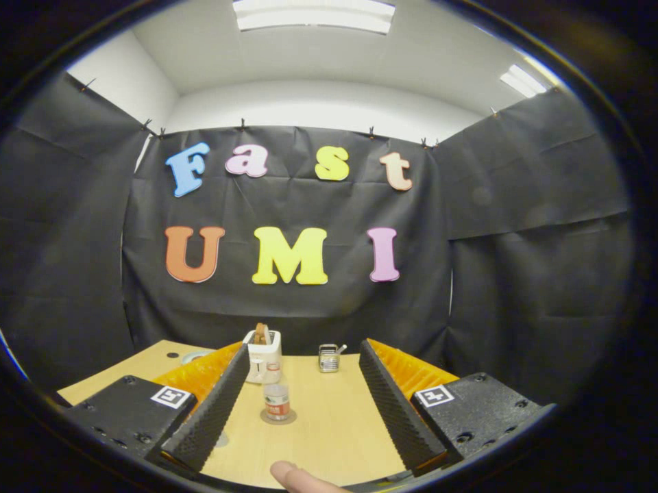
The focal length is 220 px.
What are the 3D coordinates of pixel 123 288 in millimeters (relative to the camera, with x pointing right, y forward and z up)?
(-1119, 824, -257)

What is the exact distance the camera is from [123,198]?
86.5 centimetres

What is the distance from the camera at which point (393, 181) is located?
4.107ft

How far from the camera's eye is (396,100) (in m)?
1.546

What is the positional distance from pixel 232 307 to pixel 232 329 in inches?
4.79

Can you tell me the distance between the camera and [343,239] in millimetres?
1122

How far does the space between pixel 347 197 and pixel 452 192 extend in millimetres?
668

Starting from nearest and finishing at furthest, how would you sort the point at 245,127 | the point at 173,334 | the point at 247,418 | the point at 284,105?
1. the point at 247,418
2. the point at 173,334
3. the point at 245,127
4. the point at 284,105

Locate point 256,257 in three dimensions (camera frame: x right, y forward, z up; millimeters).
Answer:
(-347, 1033, -61)

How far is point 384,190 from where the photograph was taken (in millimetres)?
1221

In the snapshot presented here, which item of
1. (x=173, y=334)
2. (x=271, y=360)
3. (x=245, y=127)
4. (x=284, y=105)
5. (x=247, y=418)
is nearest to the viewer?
(x=247, y=418)

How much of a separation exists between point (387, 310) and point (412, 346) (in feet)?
0.986

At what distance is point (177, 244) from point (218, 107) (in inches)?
53.76

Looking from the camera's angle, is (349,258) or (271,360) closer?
(271,360)

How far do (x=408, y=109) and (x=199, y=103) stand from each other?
6.053 ft

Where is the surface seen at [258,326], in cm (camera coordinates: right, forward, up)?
(-23.8, 70.6, -31.8)

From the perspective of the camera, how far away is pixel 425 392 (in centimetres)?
7.1

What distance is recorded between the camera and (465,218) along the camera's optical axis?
1109 mm

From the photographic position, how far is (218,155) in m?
1.122

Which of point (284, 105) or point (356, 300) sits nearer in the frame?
point (356, 300)

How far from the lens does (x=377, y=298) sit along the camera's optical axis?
1.087 m

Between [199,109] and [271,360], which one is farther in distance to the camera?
[199,109]

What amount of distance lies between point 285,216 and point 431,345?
1.172 m
